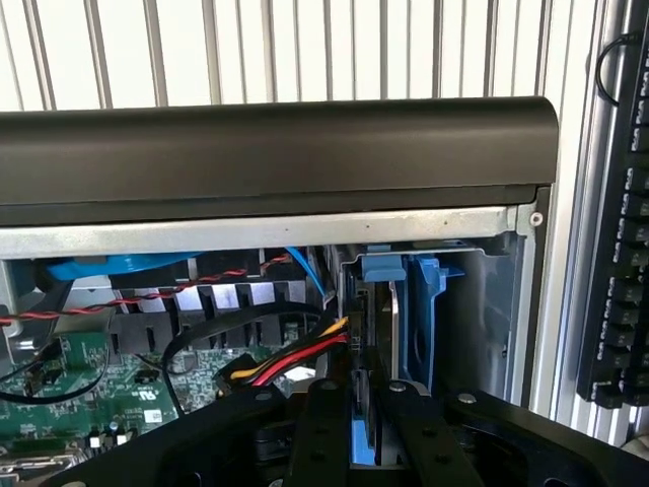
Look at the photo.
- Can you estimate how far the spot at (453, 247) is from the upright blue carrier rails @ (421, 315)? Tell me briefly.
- Best guess: 56 mm.
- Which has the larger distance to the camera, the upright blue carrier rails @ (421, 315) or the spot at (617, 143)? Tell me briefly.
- The spot at (617, 143), I'd say.
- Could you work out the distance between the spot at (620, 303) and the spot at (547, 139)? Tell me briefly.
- Best guess: 249 mm.
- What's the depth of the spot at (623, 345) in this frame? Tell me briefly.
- The depth is 317 mm.
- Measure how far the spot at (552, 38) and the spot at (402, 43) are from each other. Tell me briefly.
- Estimated: 114 mm.
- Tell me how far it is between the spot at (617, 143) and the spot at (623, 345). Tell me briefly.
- 160 mm
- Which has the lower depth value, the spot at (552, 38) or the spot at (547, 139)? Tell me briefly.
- The spot at (547, 139) is closer.
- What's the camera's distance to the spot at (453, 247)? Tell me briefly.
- It's 164 mm away.
